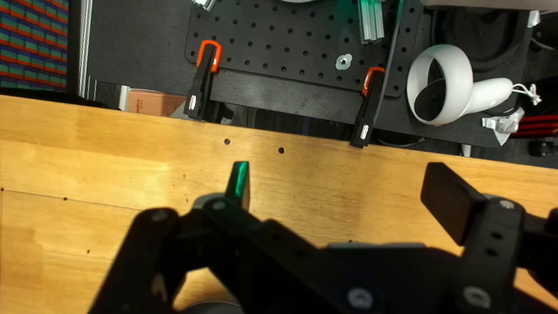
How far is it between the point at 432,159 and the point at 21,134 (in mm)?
633

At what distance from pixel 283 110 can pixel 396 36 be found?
17.7 cm

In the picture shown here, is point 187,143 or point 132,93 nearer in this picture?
point 187,143

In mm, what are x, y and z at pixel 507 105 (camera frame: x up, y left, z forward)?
(72, -307, 434)

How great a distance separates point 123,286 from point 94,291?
0.538m

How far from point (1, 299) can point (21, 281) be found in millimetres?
49

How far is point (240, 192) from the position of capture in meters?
0.126

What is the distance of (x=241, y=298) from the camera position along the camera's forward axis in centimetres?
10.2

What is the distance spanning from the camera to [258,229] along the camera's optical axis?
0.304ft

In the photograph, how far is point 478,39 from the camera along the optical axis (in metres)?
0.422

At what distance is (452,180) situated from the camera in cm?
13.7

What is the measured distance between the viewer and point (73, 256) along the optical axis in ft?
1.682

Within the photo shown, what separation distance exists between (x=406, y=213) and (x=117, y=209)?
441 millimetres

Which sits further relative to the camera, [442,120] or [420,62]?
[420,62]

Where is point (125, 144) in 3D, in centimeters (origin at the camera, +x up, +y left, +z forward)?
(2.1, 24.0, 49.6)

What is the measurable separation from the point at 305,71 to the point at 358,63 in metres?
0.073

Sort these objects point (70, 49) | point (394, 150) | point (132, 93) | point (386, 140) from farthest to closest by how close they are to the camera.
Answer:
point (70, 49) → point (132, 93) → point (386, 140) → point (394, 150)

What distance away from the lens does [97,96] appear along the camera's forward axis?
1.238m

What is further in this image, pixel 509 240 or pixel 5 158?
pixel 5 158

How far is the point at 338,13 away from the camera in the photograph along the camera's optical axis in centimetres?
43.7

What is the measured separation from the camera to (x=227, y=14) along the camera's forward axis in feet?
1.493

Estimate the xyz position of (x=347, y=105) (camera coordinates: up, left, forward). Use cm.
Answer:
(7.5, -9.5, 45.5)

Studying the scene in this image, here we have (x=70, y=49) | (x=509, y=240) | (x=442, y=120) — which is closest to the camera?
(x=509, y=240)
